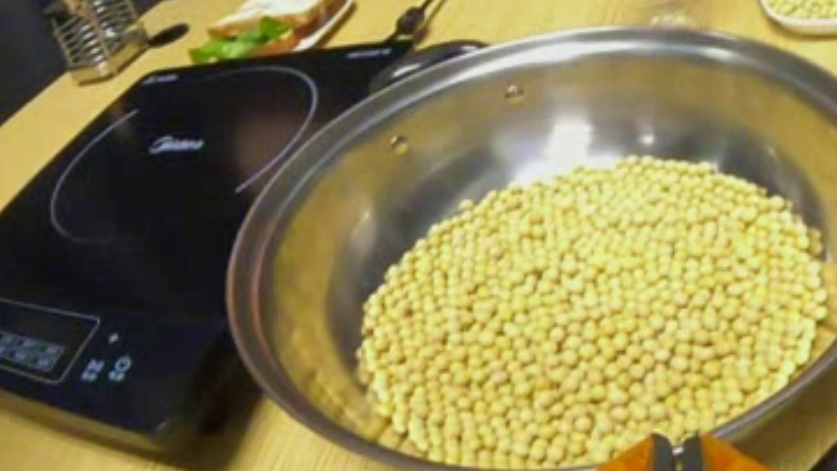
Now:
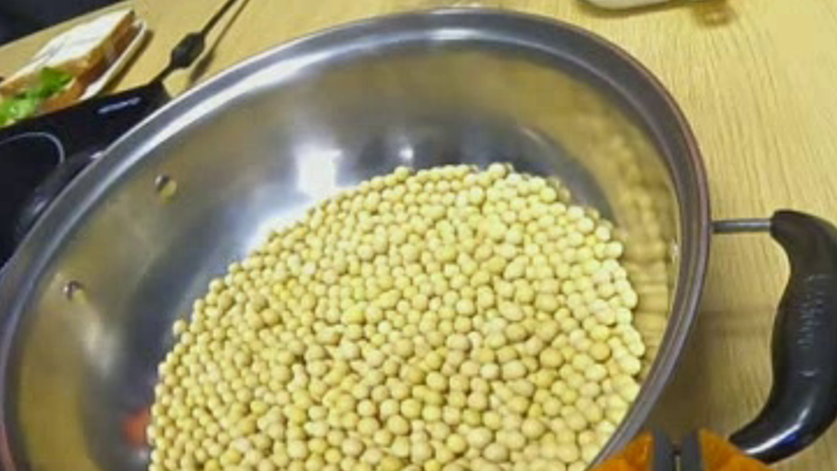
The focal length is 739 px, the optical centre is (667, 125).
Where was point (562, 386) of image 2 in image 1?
[783, 296]
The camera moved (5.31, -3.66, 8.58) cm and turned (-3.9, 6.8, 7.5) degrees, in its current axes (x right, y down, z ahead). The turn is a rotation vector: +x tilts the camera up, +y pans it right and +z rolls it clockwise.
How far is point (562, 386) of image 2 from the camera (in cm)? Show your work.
In image 1: (783, 296)
Lens distortion: too large to triangulate
Depth ≈ 21.4 cm
